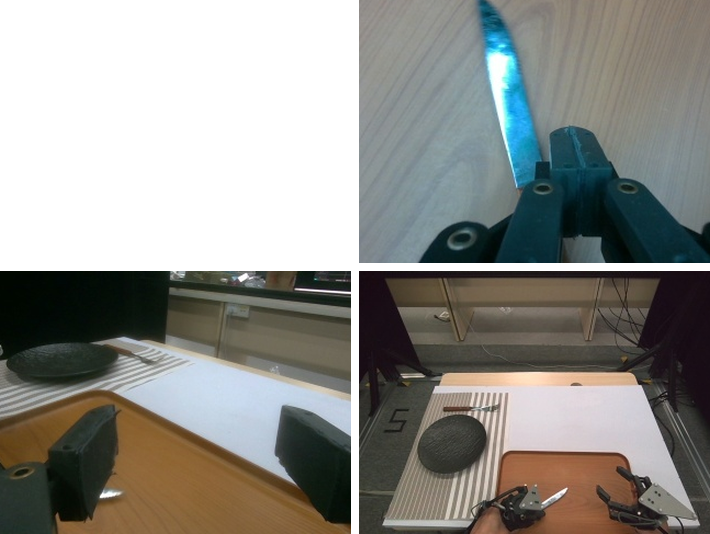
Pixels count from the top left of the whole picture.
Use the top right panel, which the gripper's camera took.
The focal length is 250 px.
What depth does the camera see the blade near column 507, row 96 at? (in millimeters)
about 125 mm
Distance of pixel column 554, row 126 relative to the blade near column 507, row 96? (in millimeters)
about 28 mm
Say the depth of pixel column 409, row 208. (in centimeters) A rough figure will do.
about 11 cm
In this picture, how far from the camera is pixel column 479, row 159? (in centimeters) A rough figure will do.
about 12 cm
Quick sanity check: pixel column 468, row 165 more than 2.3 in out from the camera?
yes
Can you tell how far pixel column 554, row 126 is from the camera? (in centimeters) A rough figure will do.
about 12 cm
